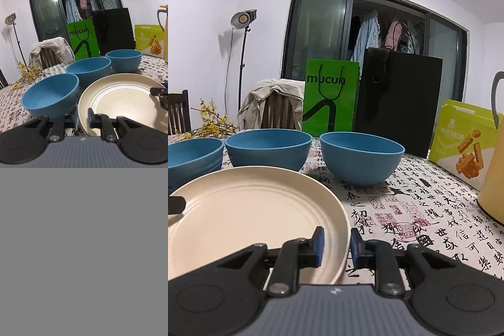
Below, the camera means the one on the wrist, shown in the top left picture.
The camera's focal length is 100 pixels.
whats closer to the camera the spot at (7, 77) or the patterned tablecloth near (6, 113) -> The patterned tablecloth near (6, 113).
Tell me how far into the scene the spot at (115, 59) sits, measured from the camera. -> About 12.6 inches.
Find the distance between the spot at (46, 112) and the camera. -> About 6.5 inches.
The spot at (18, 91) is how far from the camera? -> About 17.9 inches.
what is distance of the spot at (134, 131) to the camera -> About 2.3 inches.
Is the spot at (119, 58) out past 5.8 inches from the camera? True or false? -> True.
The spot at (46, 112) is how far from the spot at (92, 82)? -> About 6.0 inches.
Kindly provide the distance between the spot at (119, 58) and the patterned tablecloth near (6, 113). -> About 18.9 inches.
